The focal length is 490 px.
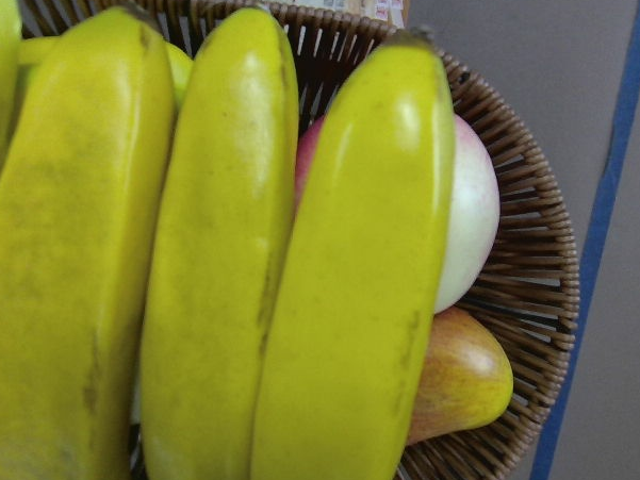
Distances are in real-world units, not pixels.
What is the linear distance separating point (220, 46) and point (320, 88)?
0.243ft

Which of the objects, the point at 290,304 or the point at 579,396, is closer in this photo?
the point at 290,304

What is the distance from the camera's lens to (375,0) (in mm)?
216

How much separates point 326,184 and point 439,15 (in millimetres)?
150

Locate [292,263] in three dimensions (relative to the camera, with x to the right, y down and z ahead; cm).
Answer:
(-0.7, 0.6, 12.1)

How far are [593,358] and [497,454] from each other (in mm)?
82

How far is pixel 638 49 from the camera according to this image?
0.755 feet

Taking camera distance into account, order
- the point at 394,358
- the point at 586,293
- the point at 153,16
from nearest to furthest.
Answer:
the point at 394,358 → the point at 153,16 → the point at 586,293

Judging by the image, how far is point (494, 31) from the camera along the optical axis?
0.739 ft

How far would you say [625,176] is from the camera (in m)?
0.24

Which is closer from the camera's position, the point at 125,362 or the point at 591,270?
the point at 125,362

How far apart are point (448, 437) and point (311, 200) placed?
6.16 inches

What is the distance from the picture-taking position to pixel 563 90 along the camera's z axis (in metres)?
0.23

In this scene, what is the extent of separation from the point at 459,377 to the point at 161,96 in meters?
0.14

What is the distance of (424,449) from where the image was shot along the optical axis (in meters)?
0.23

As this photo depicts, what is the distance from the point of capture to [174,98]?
0.13m

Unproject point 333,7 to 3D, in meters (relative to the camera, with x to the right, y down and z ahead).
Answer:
(0.006, -0.100, 0.211)

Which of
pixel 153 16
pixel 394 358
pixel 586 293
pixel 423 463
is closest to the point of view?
pixel 394 358

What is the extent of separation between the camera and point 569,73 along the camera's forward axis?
23.0 centimetres

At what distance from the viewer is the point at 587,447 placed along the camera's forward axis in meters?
0.26

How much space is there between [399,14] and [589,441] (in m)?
0.23

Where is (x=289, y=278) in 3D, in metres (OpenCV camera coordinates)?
(-0.008, 0.009, 0.121)

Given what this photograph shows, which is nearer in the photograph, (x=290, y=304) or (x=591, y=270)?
(x=290, y=304)
